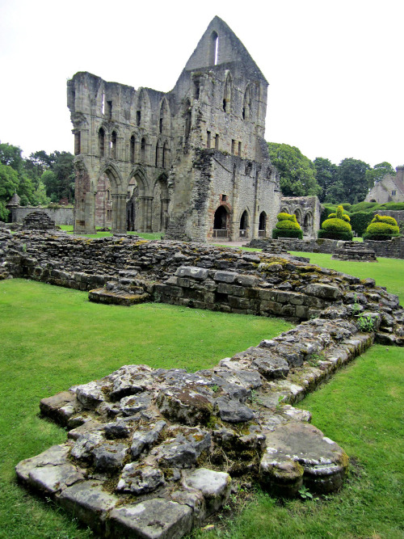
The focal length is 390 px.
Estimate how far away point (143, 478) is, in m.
2.514
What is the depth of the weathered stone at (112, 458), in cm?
272.1
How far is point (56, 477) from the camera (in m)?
2.668
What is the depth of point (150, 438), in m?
2.885
